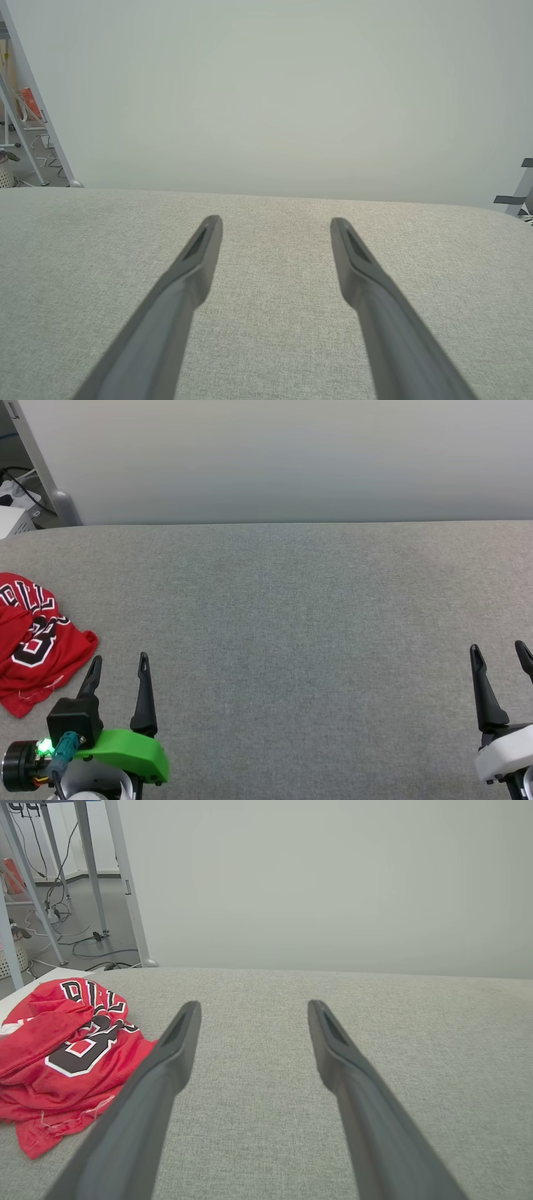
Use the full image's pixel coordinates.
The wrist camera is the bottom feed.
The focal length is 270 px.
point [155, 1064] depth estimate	0.07 m.
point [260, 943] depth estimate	0.68 m.
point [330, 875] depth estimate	0.58 m.
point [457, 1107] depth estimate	0.26 m.
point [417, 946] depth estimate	0.66 m.
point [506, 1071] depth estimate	0.29 m.
